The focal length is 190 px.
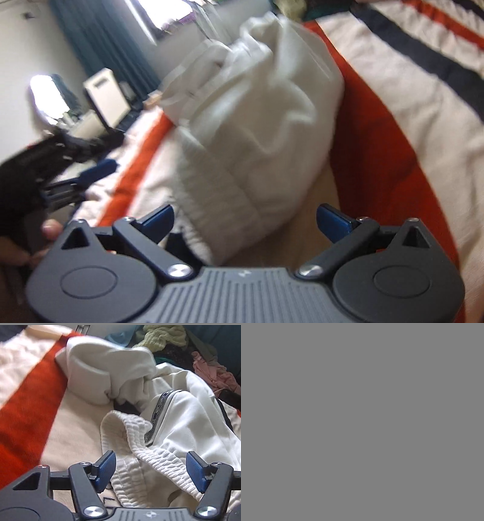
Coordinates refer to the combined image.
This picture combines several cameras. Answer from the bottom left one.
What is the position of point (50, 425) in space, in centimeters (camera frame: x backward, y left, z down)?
(-29.0, 11.0, 0.6)

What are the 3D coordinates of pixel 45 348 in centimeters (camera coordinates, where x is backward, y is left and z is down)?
(-48.3, 21.6, -19.8)

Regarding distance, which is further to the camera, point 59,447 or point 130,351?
point 130,351

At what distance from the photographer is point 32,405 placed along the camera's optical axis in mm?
300

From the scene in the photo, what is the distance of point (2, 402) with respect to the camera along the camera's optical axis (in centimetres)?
26.7

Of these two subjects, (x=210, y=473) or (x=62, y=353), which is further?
(x=62, y=353)

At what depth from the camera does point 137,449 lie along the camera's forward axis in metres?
0.276

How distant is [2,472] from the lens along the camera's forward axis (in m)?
0.195

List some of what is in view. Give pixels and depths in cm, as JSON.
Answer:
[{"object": "bed cover", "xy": [6, 415], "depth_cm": 25.5}, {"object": "ribbed elastic waistband", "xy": [129, 458], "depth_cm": 28.0}]

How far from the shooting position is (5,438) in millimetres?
228

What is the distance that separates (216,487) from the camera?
73mm

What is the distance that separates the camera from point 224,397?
1.362 m

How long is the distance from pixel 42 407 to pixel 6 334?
0.309 metres

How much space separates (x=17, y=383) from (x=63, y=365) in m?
0.144

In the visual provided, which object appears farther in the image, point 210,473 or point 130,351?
point 130,351

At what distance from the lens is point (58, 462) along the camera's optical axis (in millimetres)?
245

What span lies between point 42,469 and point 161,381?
0.411 meters

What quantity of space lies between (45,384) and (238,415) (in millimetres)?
859
